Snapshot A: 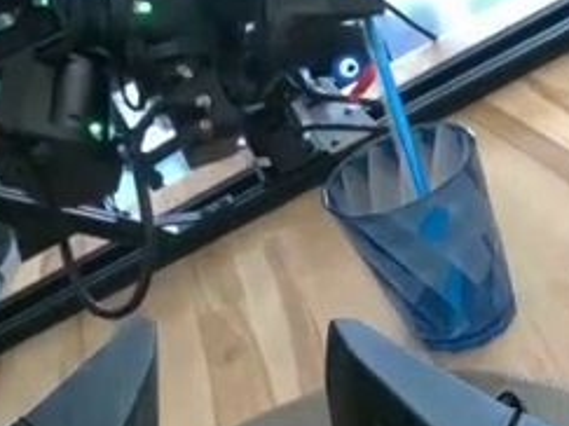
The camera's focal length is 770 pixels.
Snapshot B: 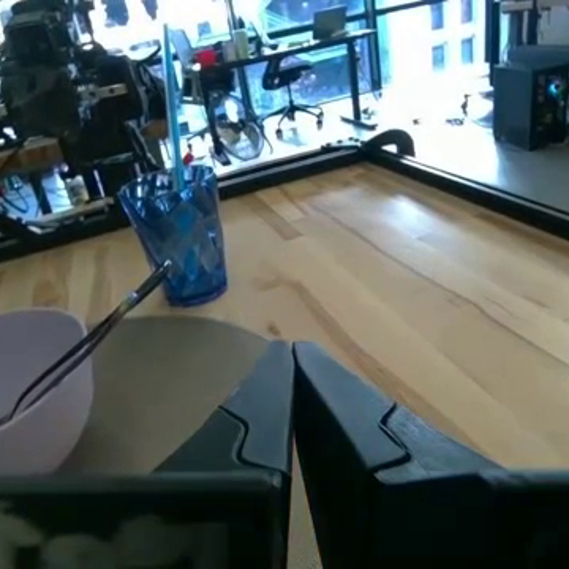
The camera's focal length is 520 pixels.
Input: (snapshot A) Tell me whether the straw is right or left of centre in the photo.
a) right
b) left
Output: a
